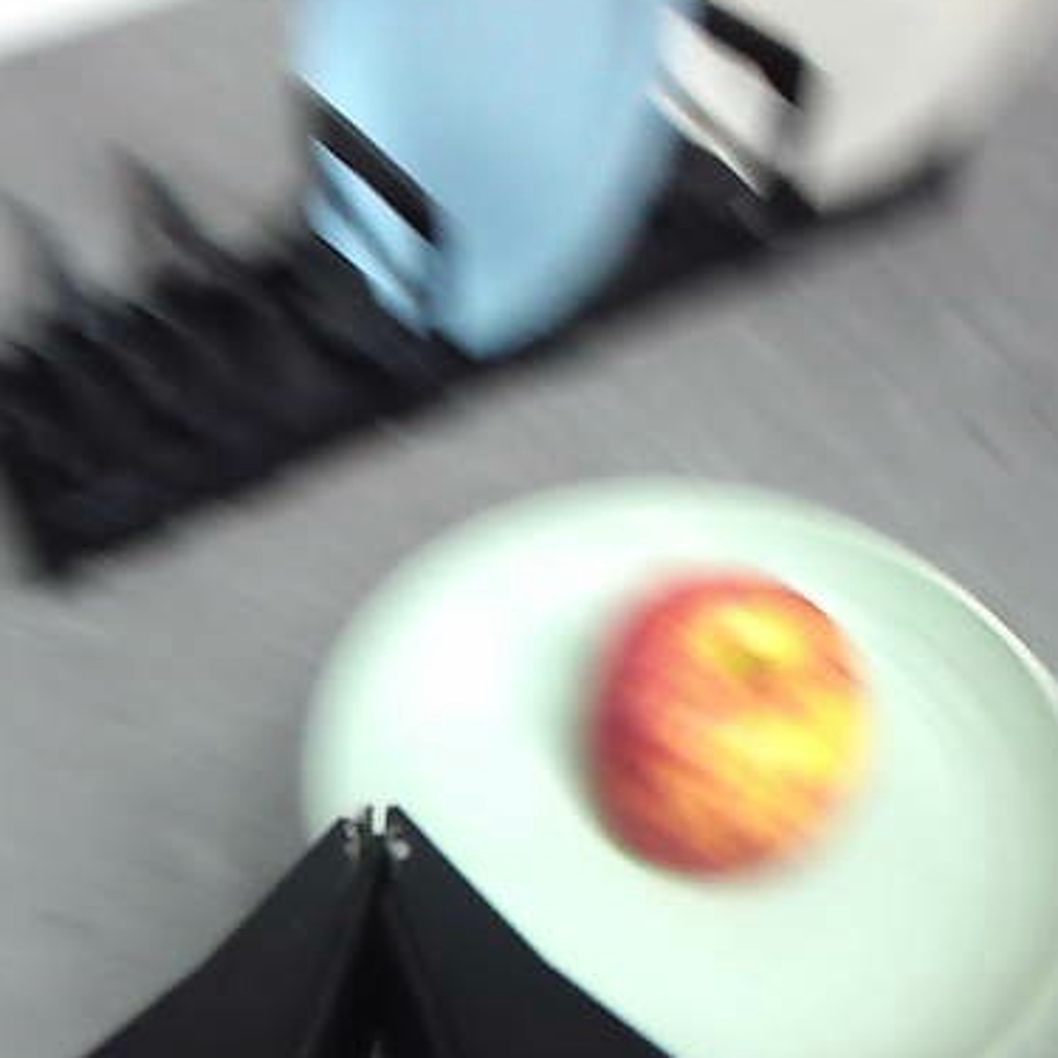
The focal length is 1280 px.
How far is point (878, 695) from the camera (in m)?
0.376
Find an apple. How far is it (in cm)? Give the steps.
Position in the image: (732, 723)
Endpoints: (730, 574), (730, 870)
Span in pixels = 870 - 574 = 296 px
Physical span ~ 8.1 cm
Depth = focal length * physical span / span in pixels = 1280 * 8.1 / 296 = 35.0 cm
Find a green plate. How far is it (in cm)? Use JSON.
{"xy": [938, 949], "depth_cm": 32.7}
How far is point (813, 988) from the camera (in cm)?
32.4
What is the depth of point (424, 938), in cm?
10.0
